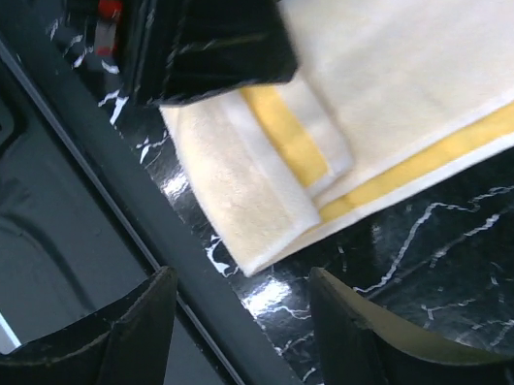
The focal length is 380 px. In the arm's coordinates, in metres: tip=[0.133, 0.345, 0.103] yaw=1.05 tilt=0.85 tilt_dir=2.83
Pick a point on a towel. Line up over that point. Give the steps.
Towel: pixel (428, 82)
Going straight down, the gripper lands at: (268, 258)
Offset right in the picture: about 0.086 m
Offset up in the picture: about 0.094 m
Picture right, in the arm's axes = (cos(yaw), sin(yaw)) = (cos(1.05), sin(1.05)) = (0.498, 0.867)
Picture up, in the arm's axes = (-sin(yaw), cos(yaw)) = (-0.867, 0.498)
Move = offset right * picture right + offset up * picture up = 0.086 * (0.498, 0.867) + 0.094 * (-0.867, 0.498) = (-0.039, 0.121) m
New position = tip + move = (0.133, 0.345) + (-0.039, 0.121) = (0.094, 0.466) m
Distance to move = sqrt((-0.039)^2 + 0.121^2) = 0.127 m
Lined up before the move (within 0.02 m)? 0.127 >= 0.02, so no
